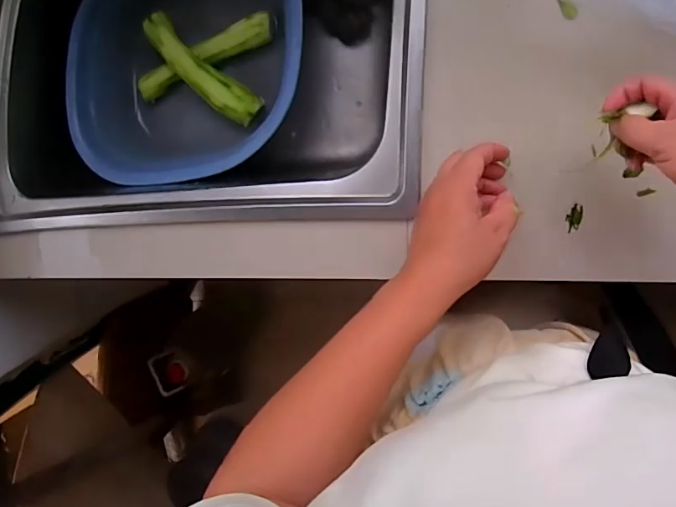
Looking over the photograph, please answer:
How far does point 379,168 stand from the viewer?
1.475ft

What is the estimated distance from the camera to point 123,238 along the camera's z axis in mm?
477

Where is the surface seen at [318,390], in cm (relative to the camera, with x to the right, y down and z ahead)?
(-1.6, 9.2, 34.4)

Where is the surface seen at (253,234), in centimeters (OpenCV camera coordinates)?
(-7.5, -1.7, 45.3)

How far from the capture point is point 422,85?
1.410 ft

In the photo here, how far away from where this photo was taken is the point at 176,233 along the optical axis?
47.7 centimetres

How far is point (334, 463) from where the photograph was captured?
315 millimetres

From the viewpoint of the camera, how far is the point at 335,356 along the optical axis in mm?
354

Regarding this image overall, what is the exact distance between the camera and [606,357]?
309mm

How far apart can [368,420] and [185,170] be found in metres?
0.374

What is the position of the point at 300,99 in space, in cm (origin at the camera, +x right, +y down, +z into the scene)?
(-5.4, -19.3, 63.4)

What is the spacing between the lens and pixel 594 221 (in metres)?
0.425

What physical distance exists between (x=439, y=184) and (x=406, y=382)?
169 mm

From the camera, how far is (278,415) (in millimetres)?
346

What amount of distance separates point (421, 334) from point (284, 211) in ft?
0.593
